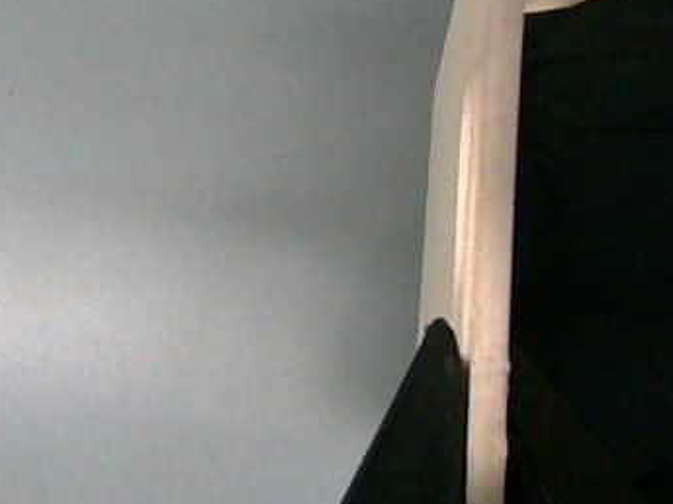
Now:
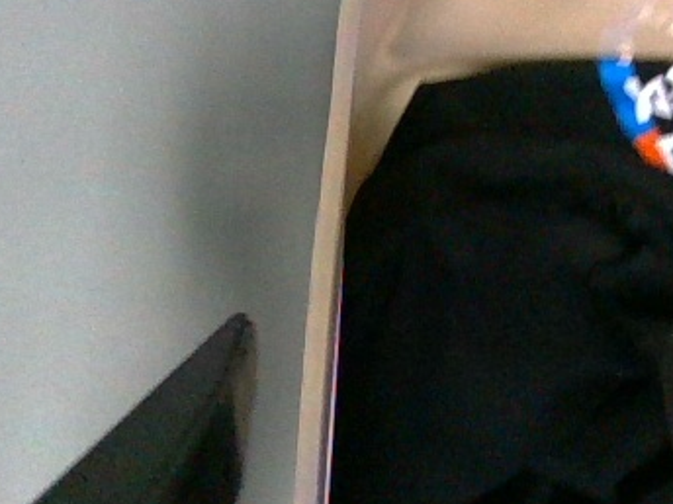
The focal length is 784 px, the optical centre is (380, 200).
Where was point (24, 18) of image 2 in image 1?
[131, 31]
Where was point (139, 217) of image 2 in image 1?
[241, 226]
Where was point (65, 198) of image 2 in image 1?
[169, 206]
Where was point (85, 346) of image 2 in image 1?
[187, 353]
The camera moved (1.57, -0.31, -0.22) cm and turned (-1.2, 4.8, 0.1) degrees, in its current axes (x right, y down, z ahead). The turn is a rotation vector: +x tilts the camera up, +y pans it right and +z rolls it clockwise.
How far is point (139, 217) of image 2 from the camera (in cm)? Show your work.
In image 1: (241, 226)
Lens distortion: small
Without the rotation = (241, 226) rotated by (1.2, -4.8, -0.1) degrees = (172, 210)
Parallax in x = 172 - 139 = 33 px
Pixels from centre = 172 - 380 = -208 px
Depth = (focal length * move right - pixels from centre * move ahead) / parallax = (784 * 1.57 - (-208) * (-0.22)) / 33 = (1230.88 - 45.76) / 33 = 1185.12 / 33 = 35.9 cm
